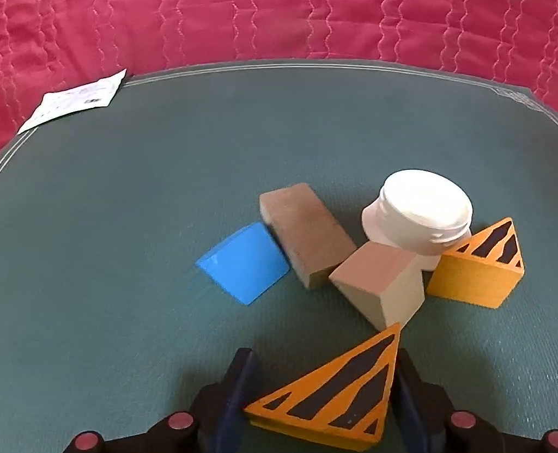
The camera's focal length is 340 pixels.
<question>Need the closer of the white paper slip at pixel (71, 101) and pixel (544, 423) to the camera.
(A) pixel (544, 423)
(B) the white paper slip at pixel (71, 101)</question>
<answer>(A) pixel (544, 423)</answer>
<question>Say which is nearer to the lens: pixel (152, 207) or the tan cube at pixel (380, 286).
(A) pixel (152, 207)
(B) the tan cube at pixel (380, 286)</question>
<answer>(B) the tan cube at pixel (380, 286)</answer>
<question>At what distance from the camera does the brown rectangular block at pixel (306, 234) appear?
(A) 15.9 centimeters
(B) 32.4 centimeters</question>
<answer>(A) 15.9 centimeters</answer>
